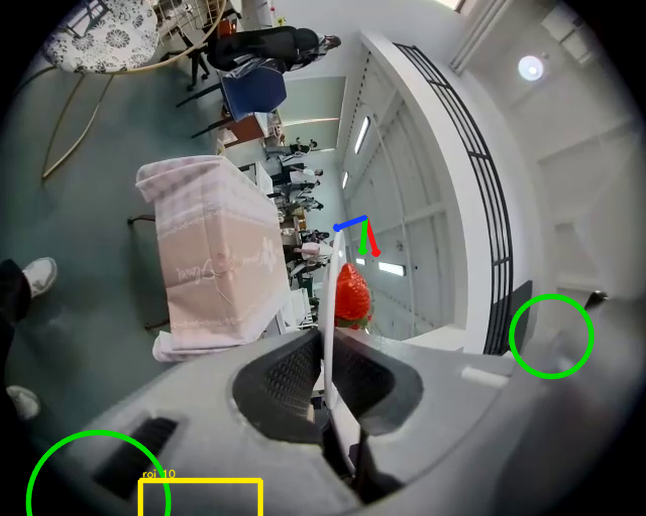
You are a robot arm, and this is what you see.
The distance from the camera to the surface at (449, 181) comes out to 1.3 m.
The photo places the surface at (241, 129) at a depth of 1.4 m.
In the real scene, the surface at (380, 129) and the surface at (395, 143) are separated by 0.4 m, point to point.
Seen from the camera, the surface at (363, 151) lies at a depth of 3.5 m.
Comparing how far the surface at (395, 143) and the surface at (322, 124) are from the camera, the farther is the surface at (322, 124).
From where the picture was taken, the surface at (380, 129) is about 2.4 m away.
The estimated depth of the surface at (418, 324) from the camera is 2.5 m.
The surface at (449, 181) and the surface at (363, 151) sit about 3.0 m from each other.
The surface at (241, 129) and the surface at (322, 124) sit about 3.6 m from each other.
